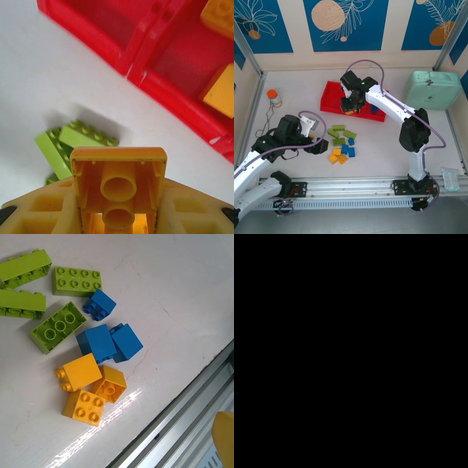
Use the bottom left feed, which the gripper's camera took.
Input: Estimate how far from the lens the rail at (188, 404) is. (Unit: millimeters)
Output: Somewhere near 346 millimeters.
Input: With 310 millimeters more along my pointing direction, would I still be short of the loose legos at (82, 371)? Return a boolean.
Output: false
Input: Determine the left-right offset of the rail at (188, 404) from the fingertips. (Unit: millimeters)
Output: Approximately 138 millimeters right.
